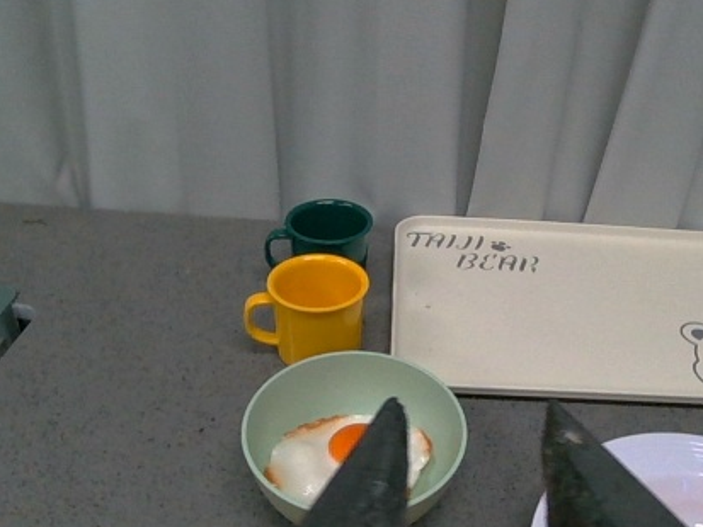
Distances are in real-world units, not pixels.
Can you measure point x=453, y=521 to point x=176, y=82?

about 19.2 inches

Give me the range from the camera to point x=567, y=150.

about 26.8 inches

How much distance separates the camera from point x=399, y=478?

about 3.2 inches

What distance is point x=589, y=444 from the camera at?

about 3.3 inches

From where this photo was taken, how far away is point x=453, y=521?

about 16.1 inches

